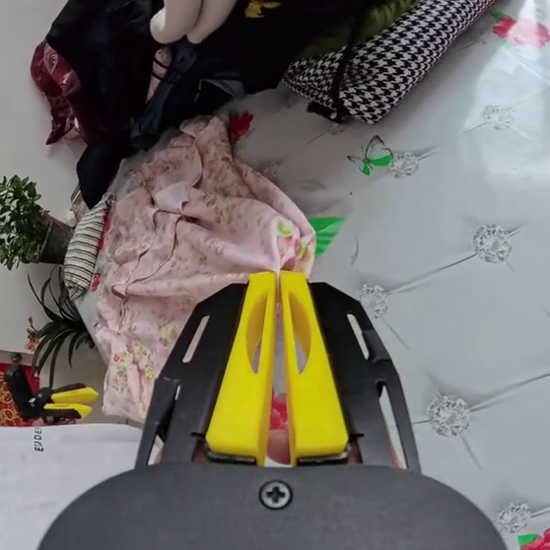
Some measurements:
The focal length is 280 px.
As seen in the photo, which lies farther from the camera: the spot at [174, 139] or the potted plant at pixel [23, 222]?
The potted plant at pixel [23, 222] is farther.
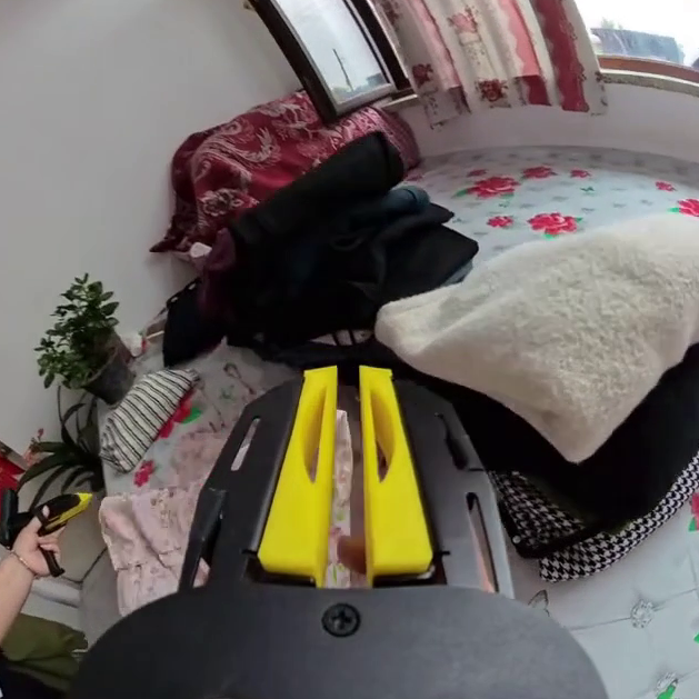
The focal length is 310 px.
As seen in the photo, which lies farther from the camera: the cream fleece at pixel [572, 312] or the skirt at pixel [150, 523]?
The skirt is farther.
